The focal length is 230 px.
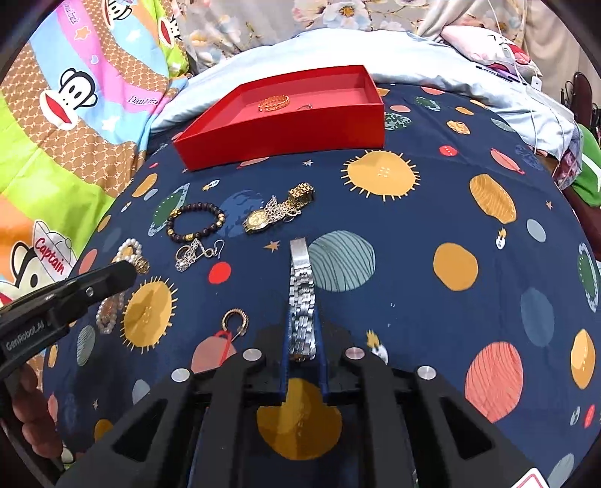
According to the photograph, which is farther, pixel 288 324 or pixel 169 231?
pixel 169 231

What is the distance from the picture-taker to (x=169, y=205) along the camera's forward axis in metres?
0.24

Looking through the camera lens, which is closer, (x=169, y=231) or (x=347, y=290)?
(x=347, y=290)

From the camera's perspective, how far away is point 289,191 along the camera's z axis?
0.18 meters

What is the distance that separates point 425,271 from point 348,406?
0.09 meters

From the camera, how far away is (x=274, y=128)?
21.0 centimetres

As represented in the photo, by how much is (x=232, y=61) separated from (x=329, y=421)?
3.910 ft

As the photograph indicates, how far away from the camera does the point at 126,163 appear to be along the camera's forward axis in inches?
14.72

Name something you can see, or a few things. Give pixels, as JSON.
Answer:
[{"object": "cartoon blanket", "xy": [56, 113]}, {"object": "silver watch band", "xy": [302, 300]}]

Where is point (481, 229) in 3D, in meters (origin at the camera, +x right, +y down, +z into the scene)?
(0.136, -0.017, 0.137)

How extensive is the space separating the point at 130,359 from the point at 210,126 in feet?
1.05

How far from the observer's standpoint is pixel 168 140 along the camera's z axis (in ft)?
1.40

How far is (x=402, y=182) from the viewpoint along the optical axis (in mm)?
178

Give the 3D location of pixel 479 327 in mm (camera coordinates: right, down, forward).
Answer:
(105, 44, 103)

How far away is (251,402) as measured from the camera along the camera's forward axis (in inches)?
2.63

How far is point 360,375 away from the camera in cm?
7.0

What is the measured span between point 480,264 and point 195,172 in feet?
1.04

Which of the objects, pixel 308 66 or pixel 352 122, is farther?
pixel 308 66
